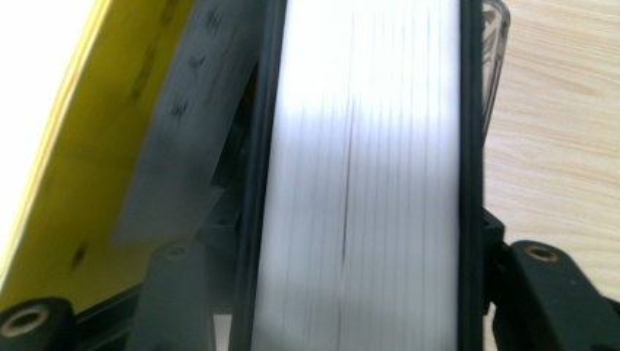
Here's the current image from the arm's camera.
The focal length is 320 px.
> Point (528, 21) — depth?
26.5cm
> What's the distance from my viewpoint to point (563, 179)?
25.1cm
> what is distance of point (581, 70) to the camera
25.8cm
